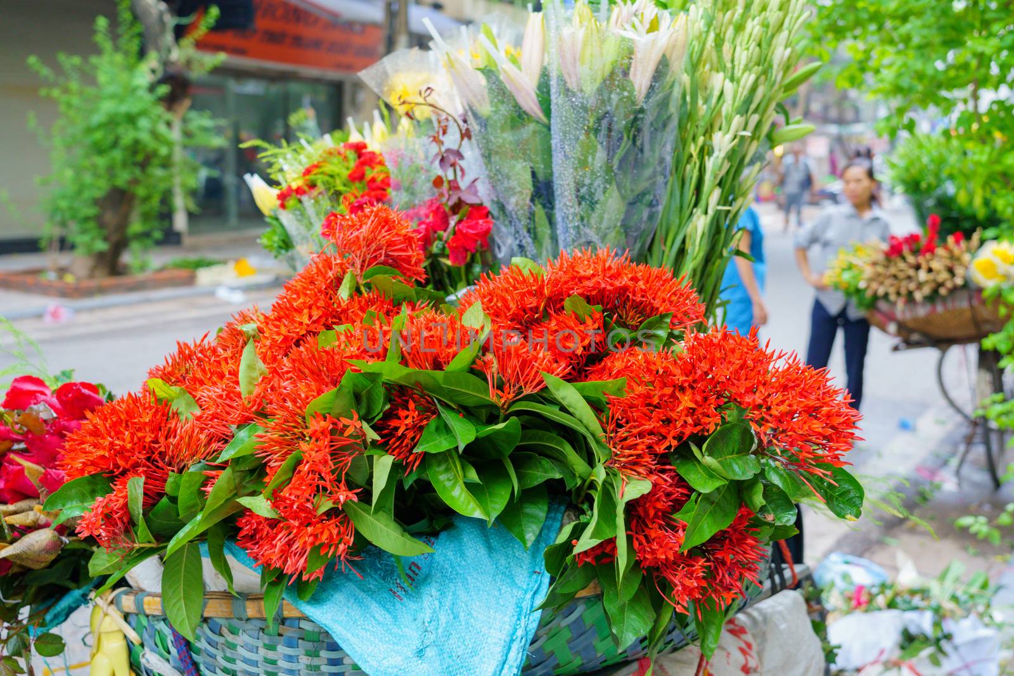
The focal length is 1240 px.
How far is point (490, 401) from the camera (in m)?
1.813
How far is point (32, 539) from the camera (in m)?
2.000
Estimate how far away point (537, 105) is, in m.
2.220
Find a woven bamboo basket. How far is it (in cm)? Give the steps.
Position in the image: (940, 318)
Edges: (869, 320), (1002, 317)
Apparent size = √((1002 - 869)² + (320 - 317)²) = 133 px
Real size ≈ 50.5 cm
Depth = focal length · real size / apparent size = 1240 · 50.5 / 133 = 470.8 cm
